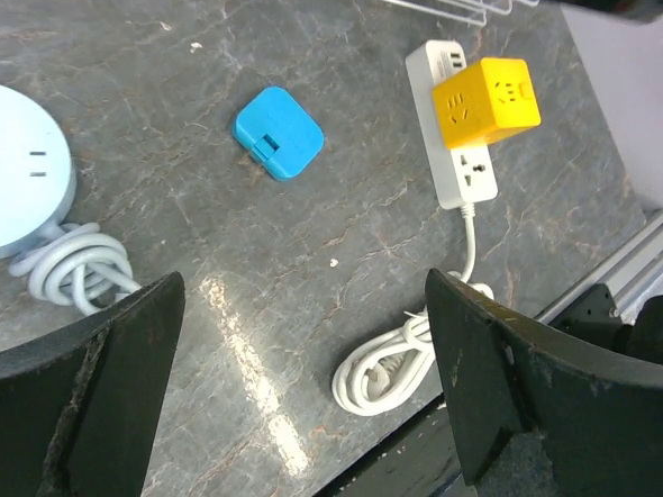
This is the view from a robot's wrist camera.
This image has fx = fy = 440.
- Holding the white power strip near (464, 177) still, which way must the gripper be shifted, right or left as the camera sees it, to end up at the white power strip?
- Right
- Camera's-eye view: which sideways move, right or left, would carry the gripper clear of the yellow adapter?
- Left
